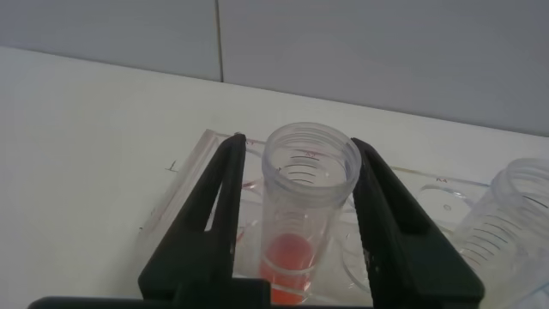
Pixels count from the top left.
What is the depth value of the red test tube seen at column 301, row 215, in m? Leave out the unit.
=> 0.118
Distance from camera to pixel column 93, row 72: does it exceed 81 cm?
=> no
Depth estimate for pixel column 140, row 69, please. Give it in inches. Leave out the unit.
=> 14.2
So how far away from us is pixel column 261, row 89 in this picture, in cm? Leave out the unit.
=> 34.0
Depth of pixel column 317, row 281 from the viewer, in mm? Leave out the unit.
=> 167
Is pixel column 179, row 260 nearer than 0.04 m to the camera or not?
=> no
